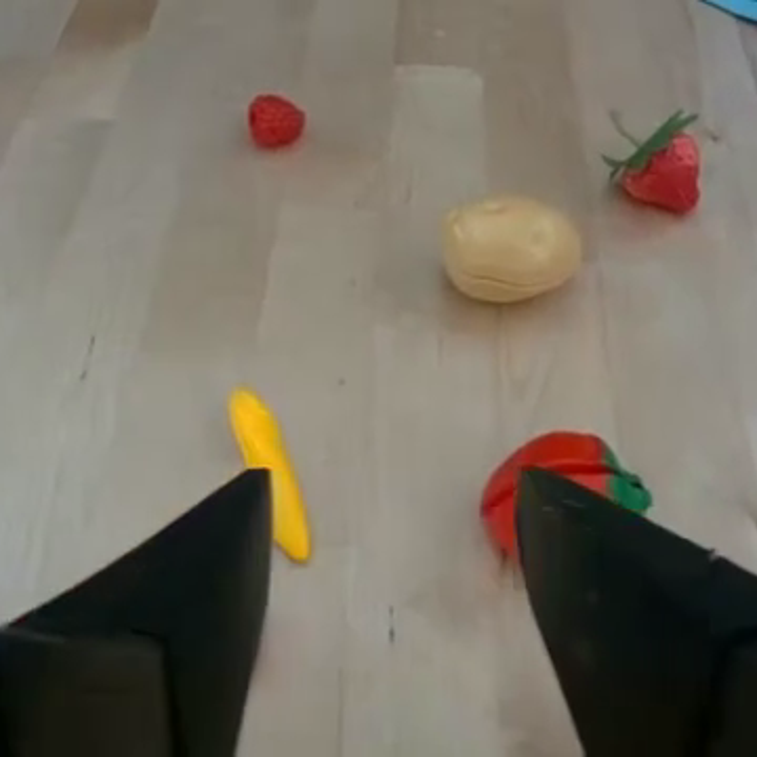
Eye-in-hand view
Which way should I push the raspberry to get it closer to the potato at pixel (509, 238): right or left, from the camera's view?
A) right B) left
A)
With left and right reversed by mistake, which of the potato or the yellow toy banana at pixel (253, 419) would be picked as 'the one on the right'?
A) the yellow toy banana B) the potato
A)
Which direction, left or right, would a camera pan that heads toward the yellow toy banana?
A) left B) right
A)
